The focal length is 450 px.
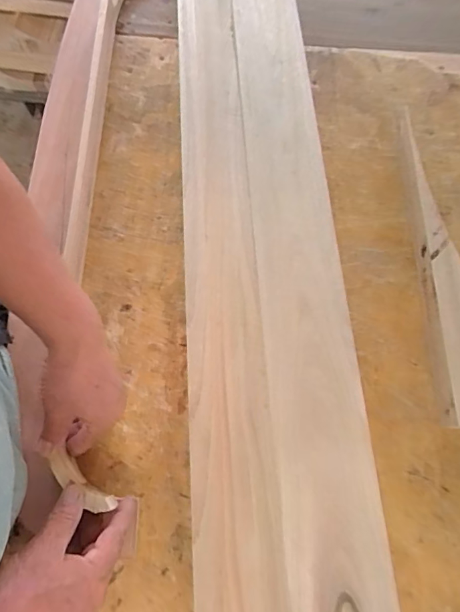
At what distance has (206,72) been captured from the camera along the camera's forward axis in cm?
62.0

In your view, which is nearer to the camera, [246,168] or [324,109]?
[246,168]

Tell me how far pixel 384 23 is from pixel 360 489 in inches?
28.68

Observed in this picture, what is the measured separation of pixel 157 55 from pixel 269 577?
70.5 centimetres

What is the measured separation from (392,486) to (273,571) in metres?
0.16

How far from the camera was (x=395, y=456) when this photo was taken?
50.6 centimetres

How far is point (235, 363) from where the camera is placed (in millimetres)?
484

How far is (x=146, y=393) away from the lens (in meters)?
0.51

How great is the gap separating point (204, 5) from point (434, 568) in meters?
0.78

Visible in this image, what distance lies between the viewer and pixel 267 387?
18.72 inches

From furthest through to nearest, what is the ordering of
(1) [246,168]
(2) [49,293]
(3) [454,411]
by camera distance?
(1) [246,168] → (3) [454,411] → (2) [49,293]

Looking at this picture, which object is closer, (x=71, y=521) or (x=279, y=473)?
(x=71, y=521)

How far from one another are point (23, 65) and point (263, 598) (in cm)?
144.8

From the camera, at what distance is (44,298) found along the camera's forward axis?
0.35 m

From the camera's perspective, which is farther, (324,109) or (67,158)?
(324,109)

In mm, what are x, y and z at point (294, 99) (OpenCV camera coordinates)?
(84, -270, 567)

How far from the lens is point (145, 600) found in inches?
17.72

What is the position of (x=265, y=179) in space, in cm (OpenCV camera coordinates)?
(4.5, -16.0, 55.2)

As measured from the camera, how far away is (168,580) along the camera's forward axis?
18.03 inches

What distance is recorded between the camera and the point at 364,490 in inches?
16.44

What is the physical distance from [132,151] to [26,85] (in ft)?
3.27

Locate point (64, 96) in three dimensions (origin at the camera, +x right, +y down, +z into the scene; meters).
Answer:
(-0.239, -0.303, 0.625)

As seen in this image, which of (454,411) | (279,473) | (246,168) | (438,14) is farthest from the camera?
(438,14)
